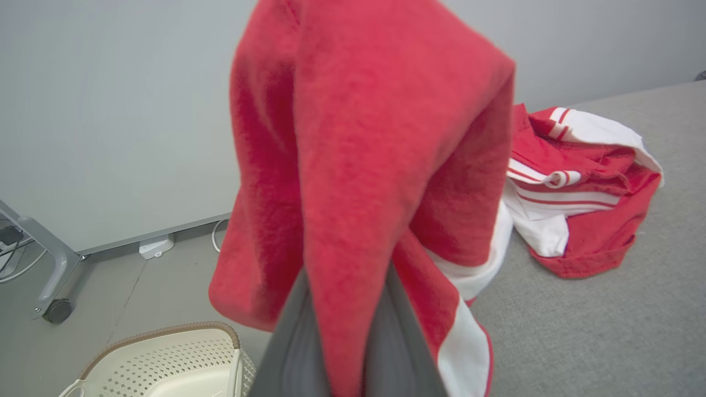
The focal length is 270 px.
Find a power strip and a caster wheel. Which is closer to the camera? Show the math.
Power strip: at (155, 246), depth ≈ 82.2 cm
Caster wheel: at (55, 311), depth ≈ 67.8 cm
Depths: 67.8 < 82.2
Answer: caster wheel
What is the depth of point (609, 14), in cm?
61.8
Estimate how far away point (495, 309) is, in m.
0.217
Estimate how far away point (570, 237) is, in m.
0.221
